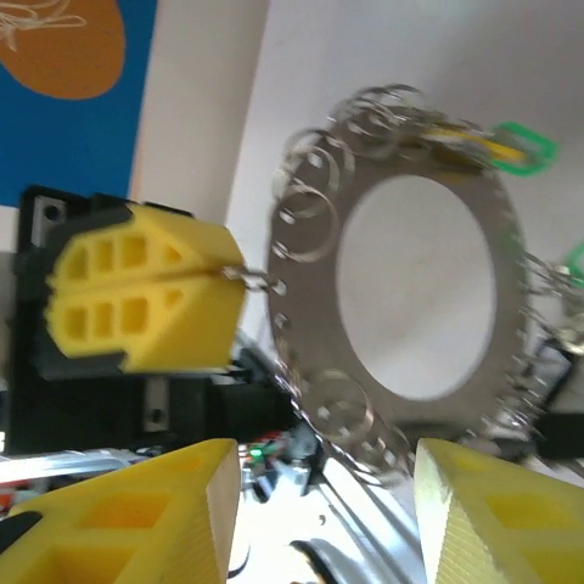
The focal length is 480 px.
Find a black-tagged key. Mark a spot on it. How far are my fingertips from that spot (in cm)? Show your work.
Where the fingertips would meet: pixel (328, 462), depth ~ 9.4 cm
Black-tagged key: pixel (576, 434), depth ~ 23.2 cm
Forward = object depth - fingertip depth = 23.2 - 9.4 = 13.8 cm
Right of the fingertips ~ 12.3 cm
Down from the fingertips ~ 3.6 cm
Distance = sqrt(forward**2 + right**2 + down**2) = sqrt(13.8**2 + 12.3**2 + 3.6**2) = 18.8 cm
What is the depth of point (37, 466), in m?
0.414
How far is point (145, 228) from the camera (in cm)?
14.0
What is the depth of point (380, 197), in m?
0.391
